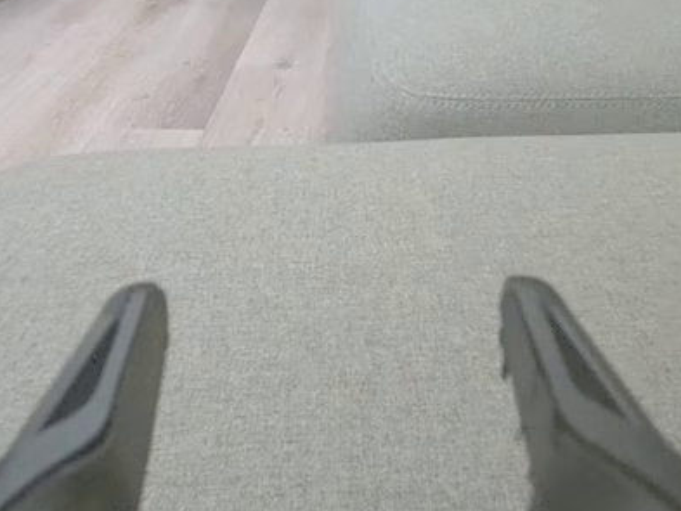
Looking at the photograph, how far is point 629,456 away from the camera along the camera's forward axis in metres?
0.076

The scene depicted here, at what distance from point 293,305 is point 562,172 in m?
0.182

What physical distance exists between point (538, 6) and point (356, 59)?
172mm

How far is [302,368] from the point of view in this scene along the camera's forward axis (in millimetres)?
321

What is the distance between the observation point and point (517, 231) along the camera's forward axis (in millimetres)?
393

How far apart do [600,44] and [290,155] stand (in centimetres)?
33.2

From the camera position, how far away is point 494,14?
0.740m

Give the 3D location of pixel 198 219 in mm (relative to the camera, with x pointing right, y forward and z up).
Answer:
(-73, 428, 20)

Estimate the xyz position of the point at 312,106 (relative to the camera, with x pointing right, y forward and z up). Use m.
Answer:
(-0.049, 1.466, 0.266)

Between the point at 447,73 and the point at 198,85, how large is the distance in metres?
0.984

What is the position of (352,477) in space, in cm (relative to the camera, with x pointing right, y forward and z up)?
(0.4, 27.8, -7.0)

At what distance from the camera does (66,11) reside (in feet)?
6.631

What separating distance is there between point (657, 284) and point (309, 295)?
0.473ft

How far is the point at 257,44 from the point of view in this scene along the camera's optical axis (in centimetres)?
175.2

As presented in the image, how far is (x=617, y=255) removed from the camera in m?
0.370

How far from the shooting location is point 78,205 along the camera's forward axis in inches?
17.74

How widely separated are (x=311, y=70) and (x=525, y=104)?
1012 millimetres

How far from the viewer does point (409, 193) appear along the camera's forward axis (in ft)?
1.435
